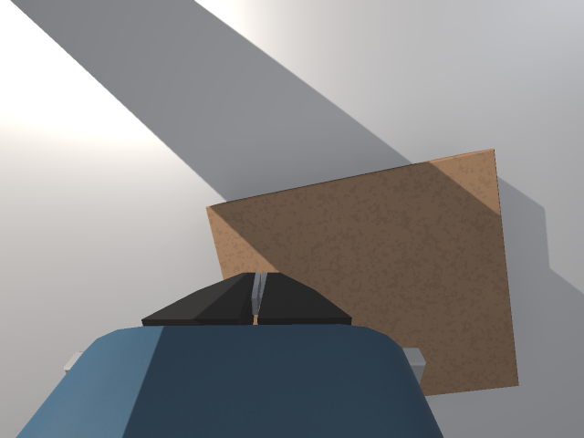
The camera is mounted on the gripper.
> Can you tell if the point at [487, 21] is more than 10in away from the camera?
No.
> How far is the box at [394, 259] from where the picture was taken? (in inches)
Looks like 5.6in.
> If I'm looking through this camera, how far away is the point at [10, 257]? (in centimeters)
That's 19.3cm.
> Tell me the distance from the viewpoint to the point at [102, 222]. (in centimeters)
Approximately 18.3cm.
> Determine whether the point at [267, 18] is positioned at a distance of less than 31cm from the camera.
Yes.
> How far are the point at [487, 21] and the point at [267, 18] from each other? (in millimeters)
Just about 120mm.
